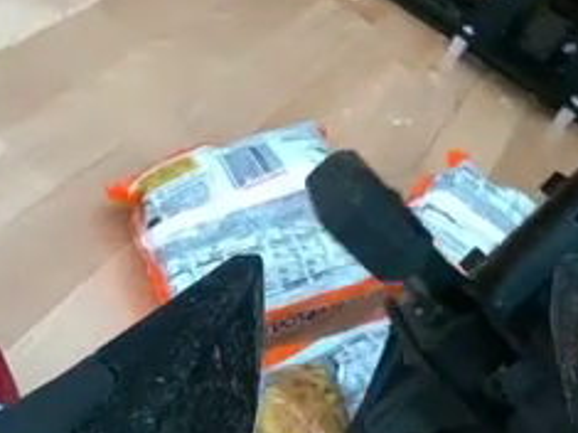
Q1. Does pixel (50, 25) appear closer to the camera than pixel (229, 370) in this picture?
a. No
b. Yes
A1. a. No

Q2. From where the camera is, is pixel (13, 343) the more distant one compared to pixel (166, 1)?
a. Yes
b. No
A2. b. No

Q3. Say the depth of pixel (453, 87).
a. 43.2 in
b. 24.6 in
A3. b. 24.6 in

